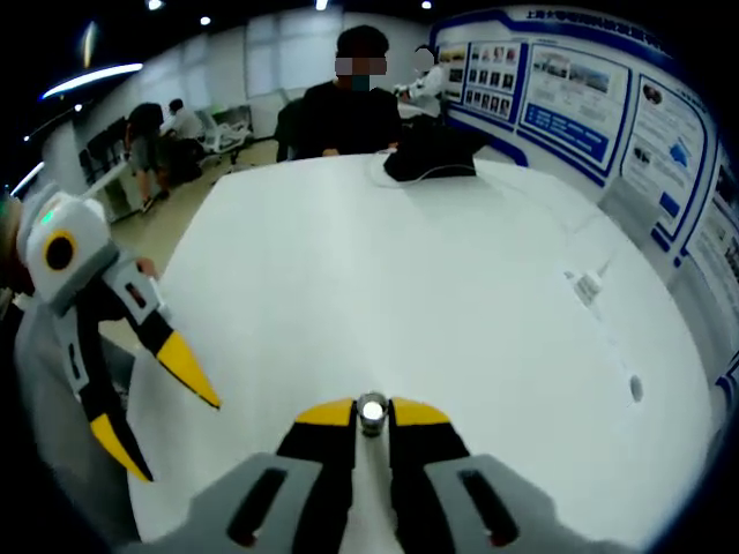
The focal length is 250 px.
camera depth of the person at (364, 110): 0.783 metres
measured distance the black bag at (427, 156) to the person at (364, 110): 0.584 metres
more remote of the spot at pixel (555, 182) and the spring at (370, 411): the spot at pixel (555, 182)
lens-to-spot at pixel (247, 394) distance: 0.166 metres
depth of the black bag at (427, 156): 0.426 metres
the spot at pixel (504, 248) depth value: 0.313 metres
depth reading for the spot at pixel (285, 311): 0.226 metres
